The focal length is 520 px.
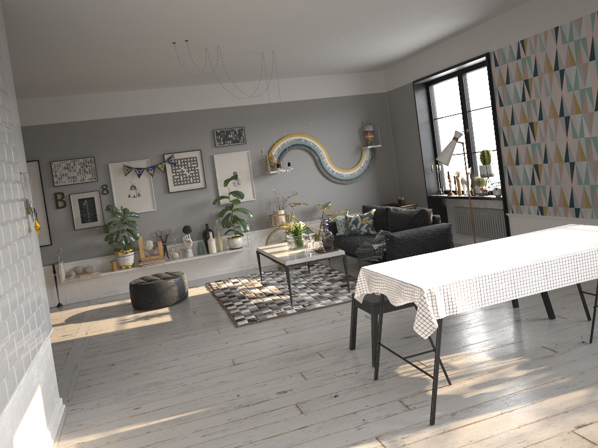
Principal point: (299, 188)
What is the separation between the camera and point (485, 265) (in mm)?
3153

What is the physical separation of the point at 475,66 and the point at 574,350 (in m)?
4.45

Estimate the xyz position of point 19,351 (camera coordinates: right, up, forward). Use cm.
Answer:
(-152, -88, 280)

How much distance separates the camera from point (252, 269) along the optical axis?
326 inches

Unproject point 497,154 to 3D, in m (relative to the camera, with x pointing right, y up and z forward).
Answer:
(2.50, 0.43, 6.50)

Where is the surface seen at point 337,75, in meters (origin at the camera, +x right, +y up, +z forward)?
(0.65, 1.93, 8.80)

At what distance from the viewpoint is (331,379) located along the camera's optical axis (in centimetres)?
367

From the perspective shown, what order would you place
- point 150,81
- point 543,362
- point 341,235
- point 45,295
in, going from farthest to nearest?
1. point 341,235
2. point 150,81
3. point 45,295
4. point 543,362

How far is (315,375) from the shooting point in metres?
3.77

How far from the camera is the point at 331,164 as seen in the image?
873 centimetres

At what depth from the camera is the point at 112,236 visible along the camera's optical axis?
731 cm

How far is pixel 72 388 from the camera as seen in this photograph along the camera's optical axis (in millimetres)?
4159

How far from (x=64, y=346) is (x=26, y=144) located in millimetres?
3342

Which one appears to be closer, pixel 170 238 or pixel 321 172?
pixel 170 238

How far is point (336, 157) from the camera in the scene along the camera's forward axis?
8.80 m

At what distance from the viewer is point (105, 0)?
13.1ft

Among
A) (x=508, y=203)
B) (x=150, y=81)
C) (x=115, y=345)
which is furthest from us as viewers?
(x=150, y=81)

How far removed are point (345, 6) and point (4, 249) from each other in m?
3.63

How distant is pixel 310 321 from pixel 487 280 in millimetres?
2504

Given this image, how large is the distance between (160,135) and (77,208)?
1.62m

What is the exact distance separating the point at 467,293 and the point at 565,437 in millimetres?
831

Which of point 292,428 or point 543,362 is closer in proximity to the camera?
point 292,428
